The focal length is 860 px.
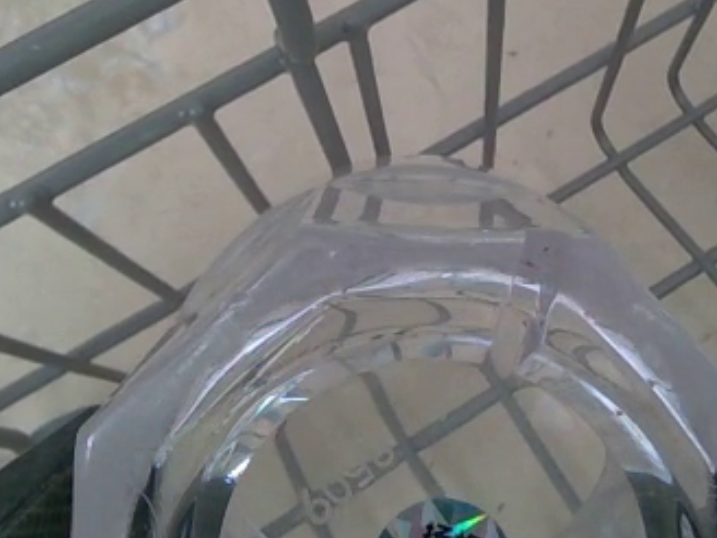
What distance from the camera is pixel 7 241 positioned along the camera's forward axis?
1.023 feet

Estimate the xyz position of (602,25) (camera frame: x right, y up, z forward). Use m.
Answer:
(0.092, 0.091, 0.310)

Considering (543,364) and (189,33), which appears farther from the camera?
(189,33)

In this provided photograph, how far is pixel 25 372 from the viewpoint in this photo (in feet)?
0.980

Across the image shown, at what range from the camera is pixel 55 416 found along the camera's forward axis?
11.60 inches

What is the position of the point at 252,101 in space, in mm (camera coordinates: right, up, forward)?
(-39, 62, 317)

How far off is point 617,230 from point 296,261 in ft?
0.736

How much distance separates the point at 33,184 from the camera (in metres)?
0.139

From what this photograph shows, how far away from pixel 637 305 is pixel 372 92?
9.3 cm

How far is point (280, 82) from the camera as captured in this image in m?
0.317

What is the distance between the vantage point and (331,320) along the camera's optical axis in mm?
84

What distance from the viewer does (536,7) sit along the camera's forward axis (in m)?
0.314

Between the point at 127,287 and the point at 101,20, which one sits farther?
the point at 127,287

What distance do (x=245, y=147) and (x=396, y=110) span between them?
56 mm

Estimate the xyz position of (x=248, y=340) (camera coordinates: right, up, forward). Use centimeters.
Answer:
(-1.0, -0.6, 8.3)

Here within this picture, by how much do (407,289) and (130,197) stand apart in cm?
24.5

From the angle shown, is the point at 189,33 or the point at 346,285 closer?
the point at 346,285

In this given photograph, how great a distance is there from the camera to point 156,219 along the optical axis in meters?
0.308

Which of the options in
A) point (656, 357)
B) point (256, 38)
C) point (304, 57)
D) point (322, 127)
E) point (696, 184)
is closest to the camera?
point (656, 357)

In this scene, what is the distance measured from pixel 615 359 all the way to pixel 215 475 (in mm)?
39

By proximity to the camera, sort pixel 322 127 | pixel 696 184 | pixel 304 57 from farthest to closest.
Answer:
1. pixel 696 184
2. pixel 322 127
3. pixel 304 57

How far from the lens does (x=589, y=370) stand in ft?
0.263

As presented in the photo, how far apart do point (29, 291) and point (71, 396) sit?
4.0cm
